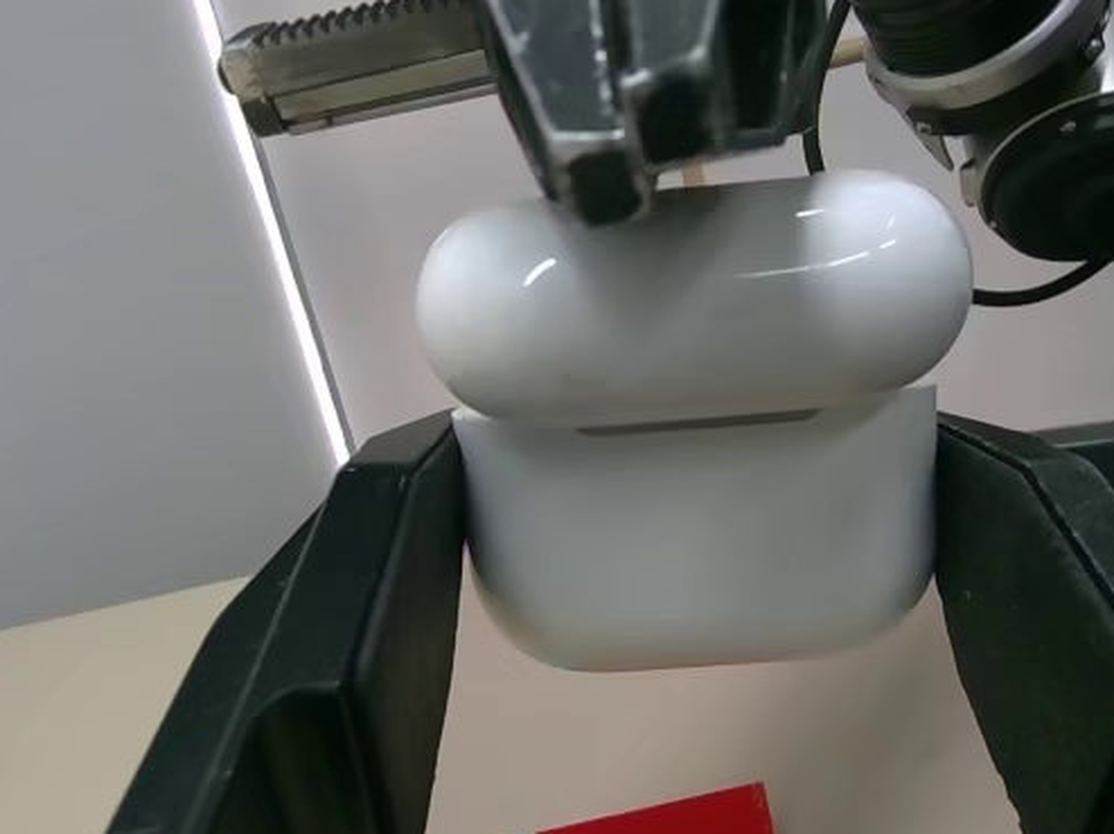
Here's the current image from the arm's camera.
Query: Does the width of the rounded glossy white plastic case located at 700,438 exceed 2 centimeters? Write 1 for yes and 0 for no.
Result: 1
Query: Estimate the distance between the camera and the rounded glossy white plastic case located at 700,438. Measure in centimeters.
Result: 8.7
